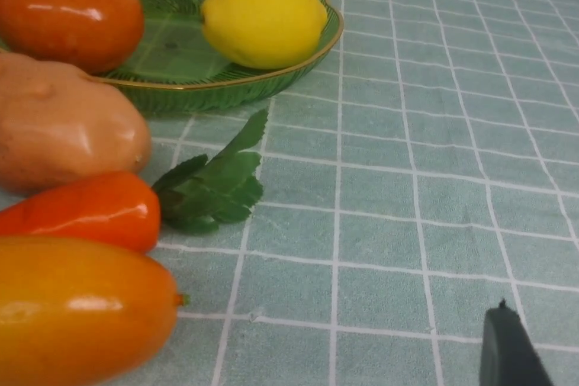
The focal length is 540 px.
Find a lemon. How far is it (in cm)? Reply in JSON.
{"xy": [263, 28], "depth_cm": 35.8}
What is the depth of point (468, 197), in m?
0.332
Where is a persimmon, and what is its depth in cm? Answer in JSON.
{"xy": [79, 29], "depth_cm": 31.9}
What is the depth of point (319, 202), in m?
0.309
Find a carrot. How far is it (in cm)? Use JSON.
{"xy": [106, 209], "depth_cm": 23.9}
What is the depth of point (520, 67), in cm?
47.5
